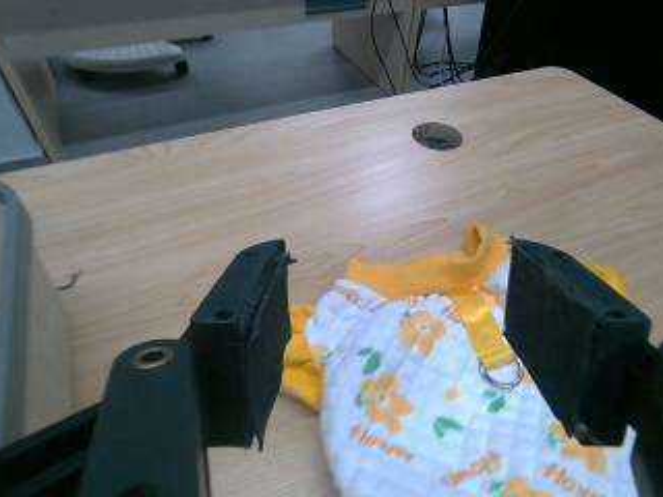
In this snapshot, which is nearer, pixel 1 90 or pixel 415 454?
pixel 415 454

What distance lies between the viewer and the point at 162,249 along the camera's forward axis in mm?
311

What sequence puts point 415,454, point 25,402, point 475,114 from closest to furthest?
1. point 25,402
2. point 415,454
3. point 475,114

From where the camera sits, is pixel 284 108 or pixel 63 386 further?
pixel 284 108

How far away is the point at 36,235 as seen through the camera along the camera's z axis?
31.9 cm

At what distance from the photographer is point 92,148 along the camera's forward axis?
1338 mm

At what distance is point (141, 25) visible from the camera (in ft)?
3.854

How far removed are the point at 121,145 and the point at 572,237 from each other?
132.7 cm

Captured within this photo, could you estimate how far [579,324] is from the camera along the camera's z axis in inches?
2.83

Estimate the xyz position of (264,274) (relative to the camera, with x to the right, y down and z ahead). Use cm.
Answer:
(-1.3, 0.5, 8.6)

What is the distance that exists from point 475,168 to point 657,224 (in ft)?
0.491

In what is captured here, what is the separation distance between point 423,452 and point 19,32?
1.302 meters

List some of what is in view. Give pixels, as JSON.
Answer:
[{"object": "small metal ring", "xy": [502, 373]}]

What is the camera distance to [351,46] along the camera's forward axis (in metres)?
1.746

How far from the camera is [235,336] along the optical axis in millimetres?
70

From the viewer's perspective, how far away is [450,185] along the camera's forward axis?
1.217 ft

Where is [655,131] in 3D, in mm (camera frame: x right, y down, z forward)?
(335, -121, 446)

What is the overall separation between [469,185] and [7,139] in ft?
4.080
